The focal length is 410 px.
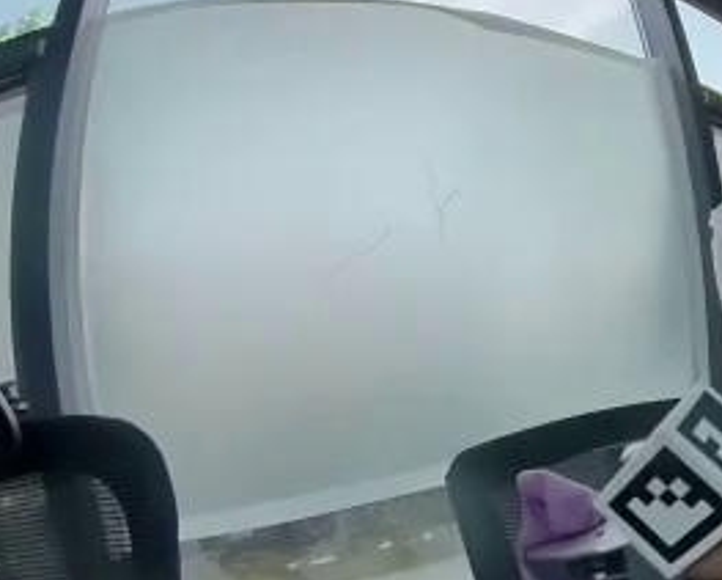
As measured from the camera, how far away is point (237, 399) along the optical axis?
0.889 meters

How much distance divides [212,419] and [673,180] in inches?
59.02

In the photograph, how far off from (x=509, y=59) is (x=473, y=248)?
0.608m

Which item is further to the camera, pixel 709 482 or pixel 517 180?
pixel 517 180

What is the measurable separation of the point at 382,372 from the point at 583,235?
0.671 m

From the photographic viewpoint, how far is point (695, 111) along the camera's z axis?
112.5 centimetres

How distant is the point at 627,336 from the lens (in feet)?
3.345

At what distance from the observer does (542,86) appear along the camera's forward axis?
115.2 cm

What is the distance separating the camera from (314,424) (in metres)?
0.890

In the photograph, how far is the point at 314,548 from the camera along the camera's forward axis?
2.720 ft

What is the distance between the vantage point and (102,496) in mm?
246

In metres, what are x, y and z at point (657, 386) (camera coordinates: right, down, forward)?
(0.870, 0.236, 1.001)

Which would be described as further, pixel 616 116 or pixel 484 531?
pixel 616 116

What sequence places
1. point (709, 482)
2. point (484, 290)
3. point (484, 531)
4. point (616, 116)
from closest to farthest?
point (709, 482)
point (484, 531)
point (484, 290)
point (616, 116)

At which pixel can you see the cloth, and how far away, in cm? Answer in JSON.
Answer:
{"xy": [547, 529], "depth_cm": 25.0}

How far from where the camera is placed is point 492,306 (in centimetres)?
99.2

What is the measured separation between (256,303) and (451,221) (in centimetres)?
49.1

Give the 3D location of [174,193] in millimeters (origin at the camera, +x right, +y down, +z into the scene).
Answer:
(-419, -229, 975)
